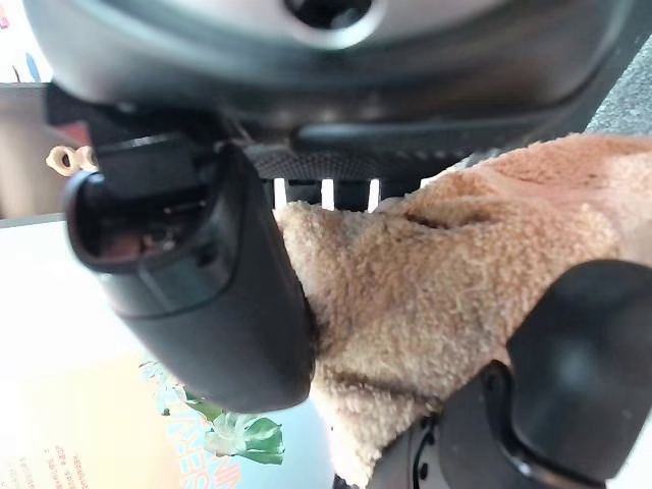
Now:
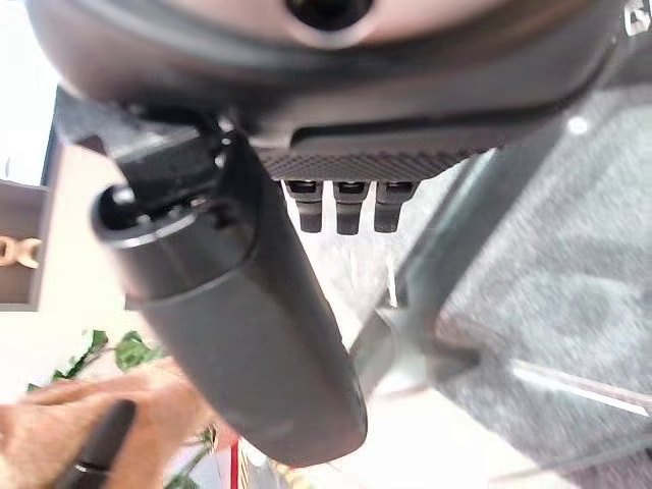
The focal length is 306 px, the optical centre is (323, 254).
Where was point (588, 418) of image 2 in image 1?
out of view
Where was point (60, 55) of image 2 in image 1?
on the gripper
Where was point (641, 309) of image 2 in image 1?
out of view
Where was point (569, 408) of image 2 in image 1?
out of view
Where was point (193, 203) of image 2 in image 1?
moved
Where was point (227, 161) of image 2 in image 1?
on the gripper
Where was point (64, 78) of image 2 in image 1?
on the gripper
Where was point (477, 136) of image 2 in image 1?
on the gripper
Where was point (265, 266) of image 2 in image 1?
on the gripper
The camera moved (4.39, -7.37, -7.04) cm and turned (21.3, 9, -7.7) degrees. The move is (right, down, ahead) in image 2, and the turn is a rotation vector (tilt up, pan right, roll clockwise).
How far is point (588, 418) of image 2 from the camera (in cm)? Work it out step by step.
Match in image 1: out of view, so can't triangulate
Estimated depth ≈ 47.3 cm
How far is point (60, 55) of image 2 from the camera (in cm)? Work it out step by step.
Match in image 1: it moves with the camera, so can't triangulate
Estimated depth ≈ 4.6 cm
